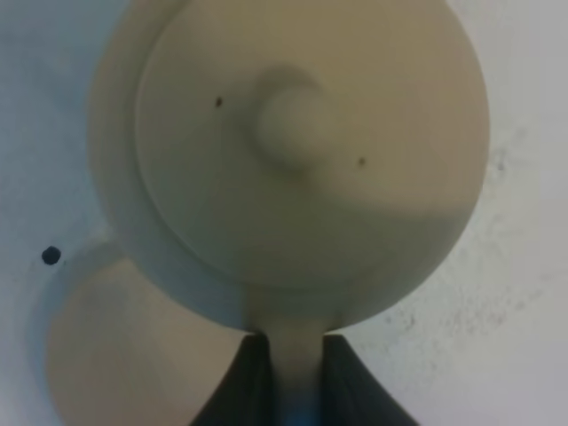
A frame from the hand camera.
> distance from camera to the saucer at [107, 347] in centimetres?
Roughly 21.7 cm.
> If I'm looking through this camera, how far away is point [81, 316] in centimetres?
Roughly 21.6 cm.
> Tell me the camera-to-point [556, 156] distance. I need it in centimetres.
That's 20.0 cm.
